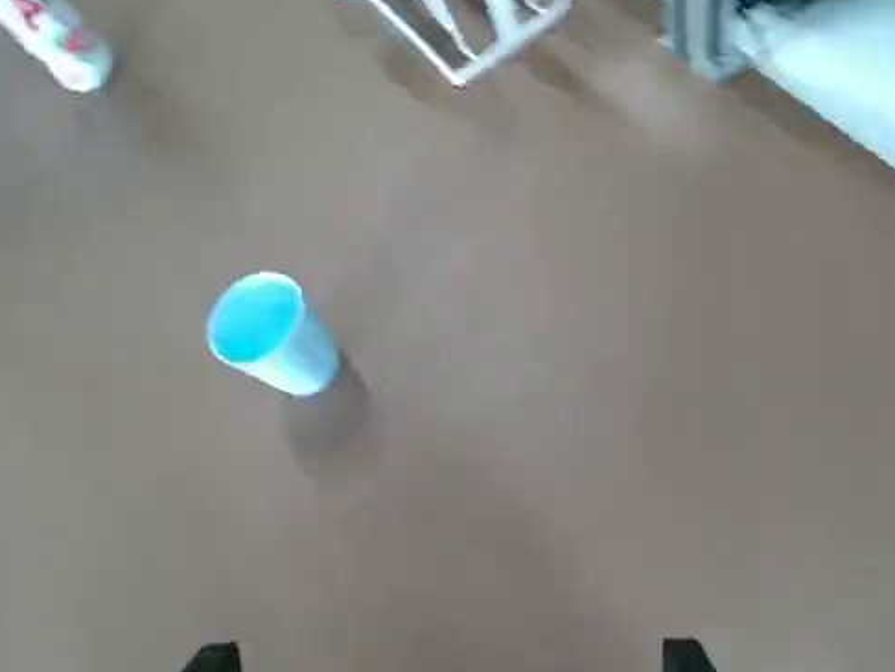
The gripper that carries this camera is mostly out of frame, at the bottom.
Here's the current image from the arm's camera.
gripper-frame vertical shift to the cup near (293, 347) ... 1.9 inches up
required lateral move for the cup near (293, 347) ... left
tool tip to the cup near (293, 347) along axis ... 14.4 inches
